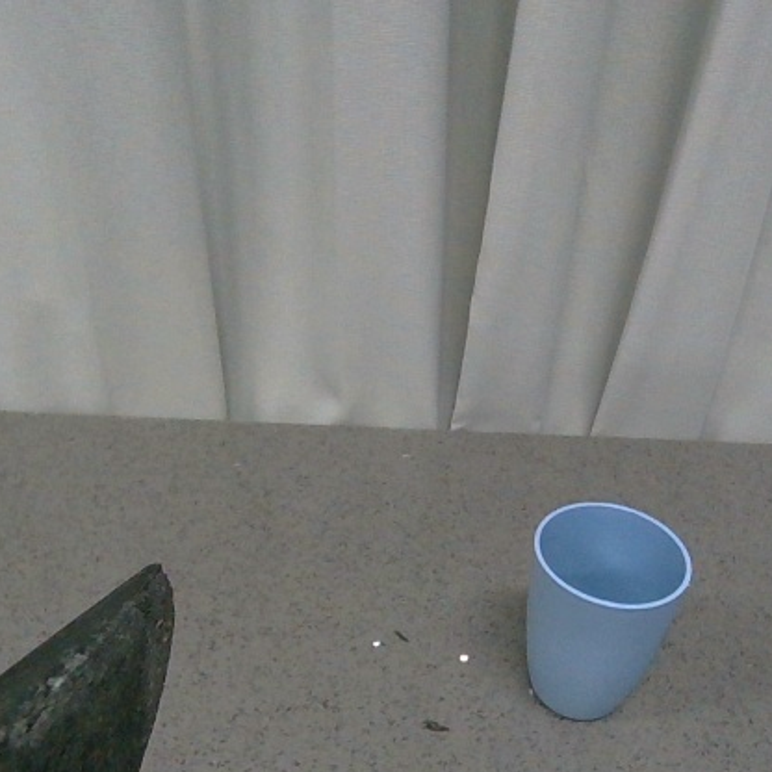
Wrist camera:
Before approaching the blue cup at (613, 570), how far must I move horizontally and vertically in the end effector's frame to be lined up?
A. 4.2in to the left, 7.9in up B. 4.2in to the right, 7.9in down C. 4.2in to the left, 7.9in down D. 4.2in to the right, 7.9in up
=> B
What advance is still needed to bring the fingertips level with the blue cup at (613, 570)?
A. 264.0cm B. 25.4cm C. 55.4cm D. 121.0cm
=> B
